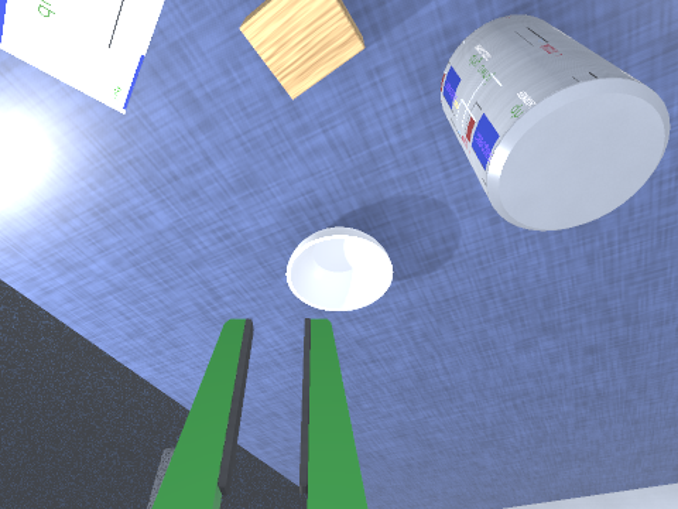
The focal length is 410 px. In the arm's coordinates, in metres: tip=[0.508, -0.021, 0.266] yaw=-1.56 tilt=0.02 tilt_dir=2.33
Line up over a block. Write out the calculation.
Block: pixel (302, 40)
Spot straight below the gripper: (305, 73)
Gap right in the picture ≈ -0.001 m
Gap up in the picture ≈ 0.017 m
Picture right, in the arm's axes = (cos(yaw), sin(yaw)) = (cos(-1.56), sin(-1.56)) = (0.011, -1.000)
Picture up, in the arm's axes = (-sin(yaw), cos(yaw)) = (1.000, 0.011)
Move = gap right · picture right + gap up · picture up = -0.001 · (0.011, -1.000) + 0.017 · (1.000, 0.011) = (0.017, 0.001) m
Goal = tip + move = (0.508, -0.021) + (0.017, 0.001) = (0.525, -0.020) m
Distance to move = √(0.017² + 0.001²) = 0.017 m
Lined up before moving (within 0.02 m)? 0.017 < 0.02, so yes
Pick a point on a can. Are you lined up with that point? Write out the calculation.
Can: pixel (550, 123)
Spot straight below the gripper: (305, 73)
Gap right in the picture ≈ 0.101 m
Gap up in the picture ≈ 0.009 m, ignoring height (the point only appears below the landing spot because of the viewpoint)
Picture right, in the arm's axes = (cos(yaw), sin(yaw)) = (cos(-1.56), sin(-1.56)) = (0.011, -1.000)
Picture up, in the arm's axes = (-sin(yaw), cos(yaw)) = (1.000, 0.011)
Move = gap right · picture right + gap up · picture up = 0.101 · (0.011, -1.000) + 0.009 · (1.000, 0.011) = (0.010, -0.101) m
Goal = tip + move = (0.508, -0.021) + (0.010, -0.101) = (0.518, -0.122) m
Distance to move = √(0.010² + (-0.101)²) = 0.101 m
Lined up (within 0.02 m)? 0.101 ≥ 0.02, so no
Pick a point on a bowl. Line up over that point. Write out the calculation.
Bowl: pixel (339, 270)
Spot straight below the gripper: (305, 73)
Gap right in the picture ≈ 0.026 m
Gap up in the picture ≈ -0.175 m
Picture right, in the arm's axes = (cos(yaw), sin(yaw)) = (cos(-1.56), sin(-1.56)) = (0.011, -1.000)
Picture up, in the arm's axes = (-sin(yaw), cos(yaw)) = (1.000, 0.011)
Move = gap right · picture right + gap up · picture up = 0.026 · (0.011, -1.000) + (-0.175) · (1.000, 0.011) = (-0.175, -0.028) m
Goal = tip + move = (0.508, -0.021) + (-0.175, -0.028) = (0.333, -0.049) m
Distance to move = √((-0.175)² + (-0.028)²) = 0.177 m
Lined up before moving (within 0.02 m)? 0.177 ≥ 0.02, so no
